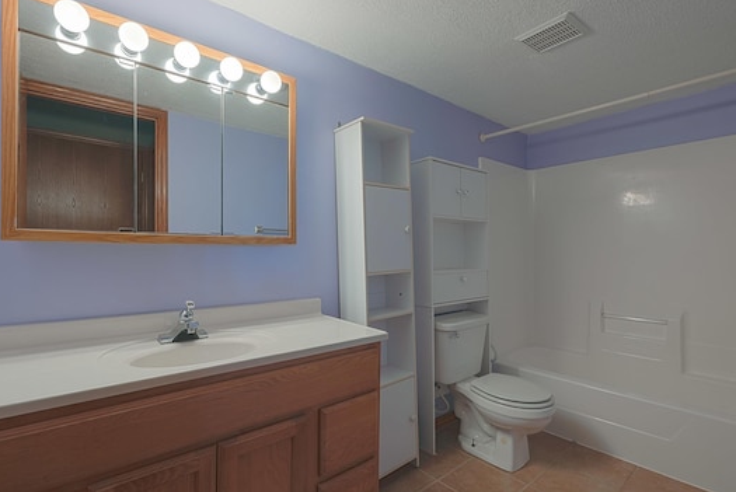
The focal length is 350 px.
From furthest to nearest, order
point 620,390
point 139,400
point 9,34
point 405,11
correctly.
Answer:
point 620,390 > point 405,11 > point 9,34 > point 139,400

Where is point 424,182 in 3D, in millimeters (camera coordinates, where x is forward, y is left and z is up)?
(2114, -331, 374)

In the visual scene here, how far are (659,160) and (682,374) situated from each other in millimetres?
1468

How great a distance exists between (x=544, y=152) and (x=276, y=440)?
3.12m

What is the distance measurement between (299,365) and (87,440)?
55cm

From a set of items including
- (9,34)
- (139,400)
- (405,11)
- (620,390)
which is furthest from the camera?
(620,390)

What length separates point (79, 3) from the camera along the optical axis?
3.97 ft

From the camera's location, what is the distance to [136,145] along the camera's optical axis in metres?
1.31

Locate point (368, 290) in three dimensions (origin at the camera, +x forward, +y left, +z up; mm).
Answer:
(1790, 2, -228)

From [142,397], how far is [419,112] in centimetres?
213

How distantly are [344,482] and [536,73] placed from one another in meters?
2.35

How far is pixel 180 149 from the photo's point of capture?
1411 mm

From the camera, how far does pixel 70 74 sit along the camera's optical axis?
1.21 meters

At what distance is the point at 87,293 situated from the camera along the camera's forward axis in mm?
1212

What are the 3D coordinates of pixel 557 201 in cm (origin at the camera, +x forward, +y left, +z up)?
(302, -160, 38)

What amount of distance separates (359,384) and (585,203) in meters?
2.50

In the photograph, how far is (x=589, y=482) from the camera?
1.79 metres

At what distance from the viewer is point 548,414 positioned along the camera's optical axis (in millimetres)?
1825

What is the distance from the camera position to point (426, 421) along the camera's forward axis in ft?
6.81

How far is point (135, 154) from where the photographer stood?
4.30ft

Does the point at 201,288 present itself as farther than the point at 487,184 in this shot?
No

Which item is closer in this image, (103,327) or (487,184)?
(103,327)

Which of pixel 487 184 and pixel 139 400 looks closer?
pixel 139 400
